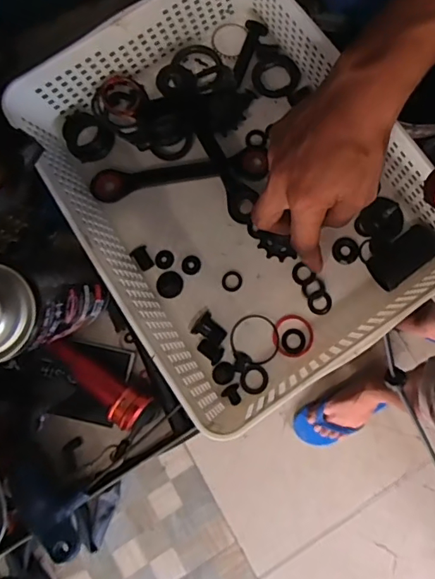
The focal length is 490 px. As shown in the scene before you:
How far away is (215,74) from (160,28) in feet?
0.21

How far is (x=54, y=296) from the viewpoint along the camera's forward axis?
1.171ft

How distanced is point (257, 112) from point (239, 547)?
116.3 cm

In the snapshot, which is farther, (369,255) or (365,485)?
(365,485)

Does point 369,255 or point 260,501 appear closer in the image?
point 369,255

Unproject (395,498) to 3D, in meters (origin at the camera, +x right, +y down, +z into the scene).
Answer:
(0.445, 0.507, 1.286)

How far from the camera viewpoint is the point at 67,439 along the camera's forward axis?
18.99 inches

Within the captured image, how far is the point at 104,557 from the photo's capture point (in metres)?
1.34

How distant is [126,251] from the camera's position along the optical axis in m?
0.45

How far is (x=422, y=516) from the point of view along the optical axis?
127.2 cm

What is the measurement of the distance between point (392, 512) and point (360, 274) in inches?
42.07

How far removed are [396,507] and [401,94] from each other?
122.5cm

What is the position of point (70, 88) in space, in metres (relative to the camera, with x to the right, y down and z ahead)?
(-0.130, -0.180, 0.434)

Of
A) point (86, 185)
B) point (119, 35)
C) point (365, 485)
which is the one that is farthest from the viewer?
point (365, 485)

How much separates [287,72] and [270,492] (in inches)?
44.08

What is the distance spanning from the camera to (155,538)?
1333 mm

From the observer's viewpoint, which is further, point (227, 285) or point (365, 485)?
point (365, 485)

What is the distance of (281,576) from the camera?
1.30 meters

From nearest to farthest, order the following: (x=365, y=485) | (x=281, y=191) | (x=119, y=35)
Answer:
(x=281, y=191), (x=119, y=35), (x=365, y=485)

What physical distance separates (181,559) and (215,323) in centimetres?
106.6

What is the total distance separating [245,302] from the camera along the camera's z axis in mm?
438

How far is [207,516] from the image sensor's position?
1.33 m

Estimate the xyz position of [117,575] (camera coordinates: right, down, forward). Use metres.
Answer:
(-0.223, 0.653, 1.339)
